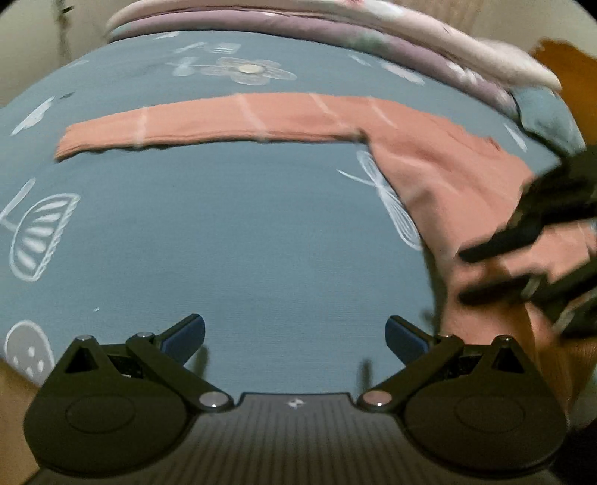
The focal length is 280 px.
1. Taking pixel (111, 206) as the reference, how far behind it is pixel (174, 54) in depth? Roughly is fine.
28 centimeters.
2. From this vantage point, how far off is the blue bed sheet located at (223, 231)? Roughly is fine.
22 centimeters.
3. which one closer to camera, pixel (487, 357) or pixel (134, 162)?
Pixel (487, 357).
